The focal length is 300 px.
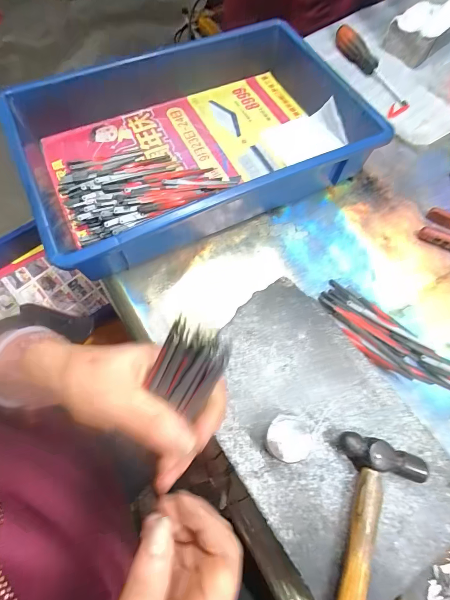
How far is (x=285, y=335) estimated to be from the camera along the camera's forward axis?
0.287 metres

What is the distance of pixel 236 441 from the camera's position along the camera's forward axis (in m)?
0.252

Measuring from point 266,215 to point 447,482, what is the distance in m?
0.332

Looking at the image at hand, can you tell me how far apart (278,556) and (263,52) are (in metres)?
0.663

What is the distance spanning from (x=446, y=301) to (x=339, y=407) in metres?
0.217

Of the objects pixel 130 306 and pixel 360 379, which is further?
pixel 130 306

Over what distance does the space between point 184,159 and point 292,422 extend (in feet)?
1.259

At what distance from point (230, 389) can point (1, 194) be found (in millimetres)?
1397

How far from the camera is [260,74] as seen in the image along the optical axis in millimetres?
515

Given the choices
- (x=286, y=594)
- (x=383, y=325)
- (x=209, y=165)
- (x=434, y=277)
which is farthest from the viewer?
(x=209, y=165)

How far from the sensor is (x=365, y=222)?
409mm

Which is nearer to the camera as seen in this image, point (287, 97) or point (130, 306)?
point (130, 306)

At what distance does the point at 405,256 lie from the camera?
39.2cm

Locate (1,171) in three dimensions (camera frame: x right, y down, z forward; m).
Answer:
(-0.894, -0.514, 1.217)

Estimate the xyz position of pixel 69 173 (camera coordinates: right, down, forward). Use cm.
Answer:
(-21.4, -17.4, 41.8)

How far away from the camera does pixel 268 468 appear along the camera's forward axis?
0.244m

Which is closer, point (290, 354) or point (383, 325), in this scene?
point (290, 354)

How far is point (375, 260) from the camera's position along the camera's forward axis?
15.23 inches

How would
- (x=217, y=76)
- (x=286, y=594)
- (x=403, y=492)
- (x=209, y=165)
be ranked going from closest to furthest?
(x=403, y=492) < (x=286, y=594) < (x=209, y=165) < (x=217, y=76)

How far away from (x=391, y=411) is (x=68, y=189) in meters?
0.450

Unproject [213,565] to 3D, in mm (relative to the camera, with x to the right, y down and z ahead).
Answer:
(-6, 152, 173)

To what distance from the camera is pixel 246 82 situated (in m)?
0.514

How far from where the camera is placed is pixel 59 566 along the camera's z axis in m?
0.230
